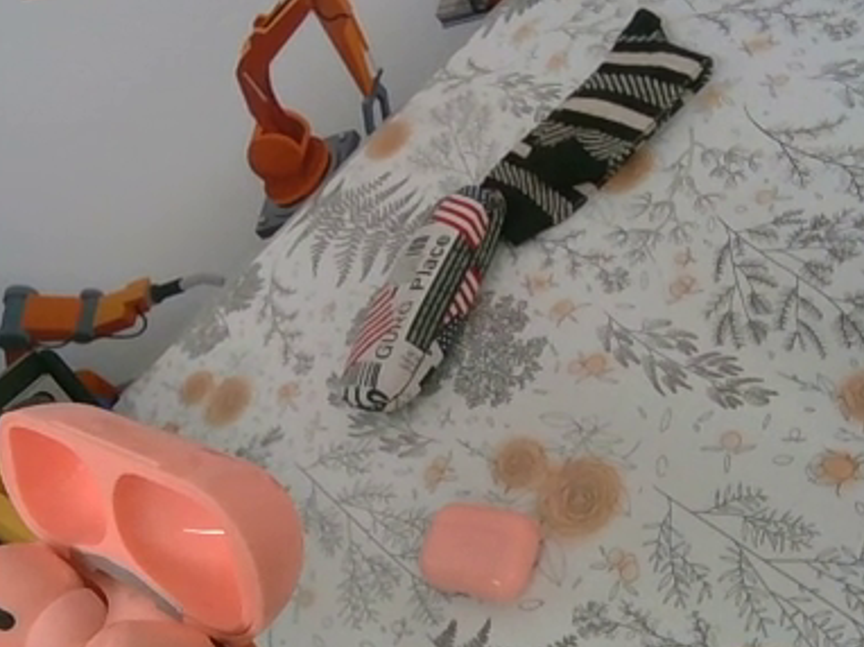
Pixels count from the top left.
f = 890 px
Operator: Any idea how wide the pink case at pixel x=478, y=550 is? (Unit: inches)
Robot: Approx. 2.2 in
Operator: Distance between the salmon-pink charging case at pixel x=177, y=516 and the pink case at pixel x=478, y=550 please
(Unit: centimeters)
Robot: Approx. 33.0 cm
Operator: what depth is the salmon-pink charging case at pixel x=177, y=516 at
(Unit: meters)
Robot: Approx. 0.111 m
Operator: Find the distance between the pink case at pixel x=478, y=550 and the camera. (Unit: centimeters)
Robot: Approx. 43.0 cm
